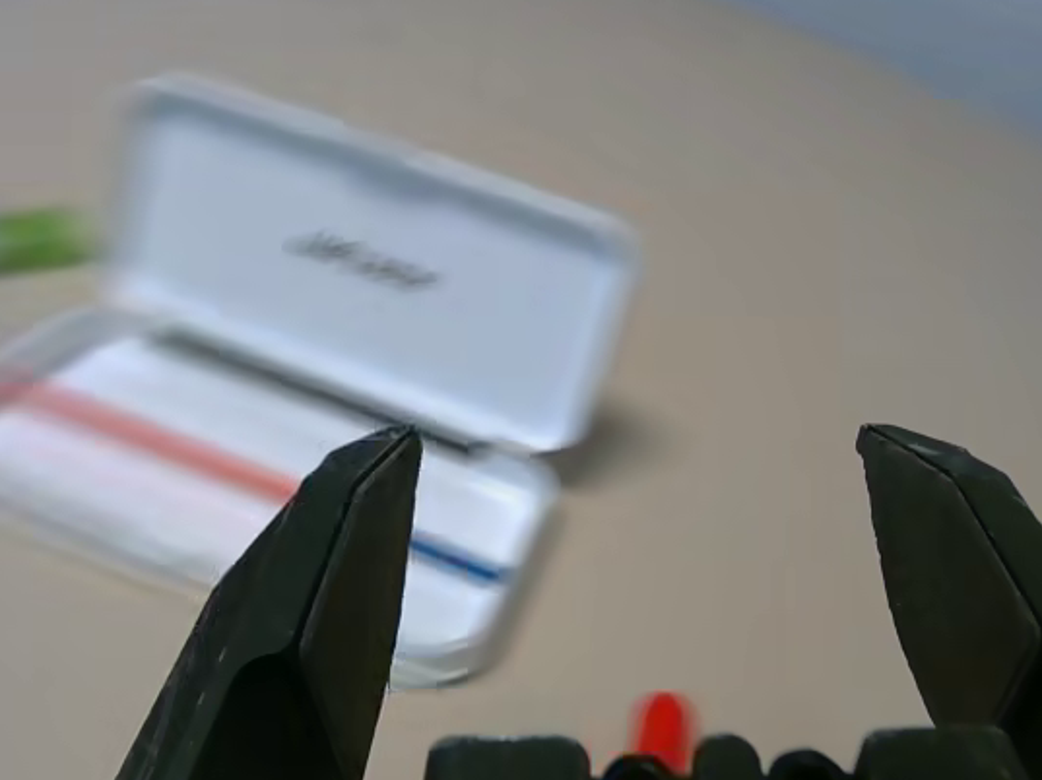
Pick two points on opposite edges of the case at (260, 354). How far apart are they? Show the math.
Real size ≈ 20.2 cm
Endpoints: (105, 294), (548, 467)
Size in pixels = √((548 - 105)² + (467 - 294)²) = 476 px
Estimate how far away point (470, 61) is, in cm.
66.5
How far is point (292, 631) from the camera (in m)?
0.08
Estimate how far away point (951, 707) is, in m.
0.09
